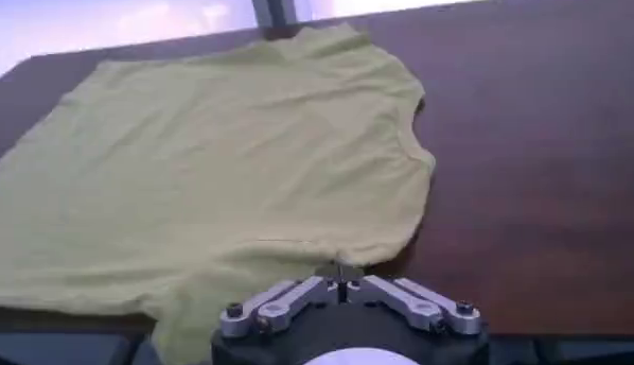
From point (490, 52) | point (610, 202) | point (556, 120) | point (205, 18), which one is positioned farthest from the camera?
point (205, 18)

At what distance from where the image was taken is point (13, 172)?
1.508 feet

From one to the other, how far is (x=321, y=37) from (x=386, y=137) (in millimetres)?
289

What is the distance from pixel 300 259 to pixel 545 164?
251mm

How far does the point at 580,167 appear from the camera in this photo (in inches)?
12.59

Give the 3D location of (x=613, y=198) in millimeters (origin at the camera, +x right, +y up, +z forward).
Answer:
(256, -14, 291)

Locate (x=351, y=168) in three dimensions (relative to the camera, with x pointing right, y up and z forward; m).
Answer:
(0.036, 0.015, 0.360)

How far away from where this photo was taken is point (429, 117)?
405 mm

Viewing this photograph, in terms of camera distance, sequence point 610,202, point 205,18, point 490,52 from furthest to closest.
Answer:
point 205,18, point 490,52, point 610,202

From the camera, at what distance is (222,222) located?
33.9 centimetres

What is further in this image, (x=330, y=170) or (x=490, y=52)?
(x=490, y=52)

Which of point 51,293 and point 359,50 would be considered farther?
point 359,50

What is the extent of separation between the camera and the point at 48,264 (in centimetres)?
33.5

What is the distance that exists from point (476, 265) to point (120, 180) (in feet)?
1.29

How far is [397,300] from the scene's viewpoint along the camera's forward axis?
138 mm

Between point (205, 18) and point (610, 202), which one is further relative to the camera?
point (205, 18)

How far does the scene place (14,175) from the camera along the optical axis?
1.487 feet

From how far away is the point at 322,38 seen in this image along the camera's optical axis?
58.6 centimetres

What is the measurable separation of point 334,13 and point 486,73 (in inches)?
19.37

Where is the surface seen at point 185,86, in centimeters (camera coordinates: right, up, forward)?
(-21.3, 15.4, 56.0)

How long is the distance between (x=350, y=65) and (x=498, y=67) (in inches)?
8.04

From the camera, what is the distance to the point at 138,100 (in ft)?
1.81

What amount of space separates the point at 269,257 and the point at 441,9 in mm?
556
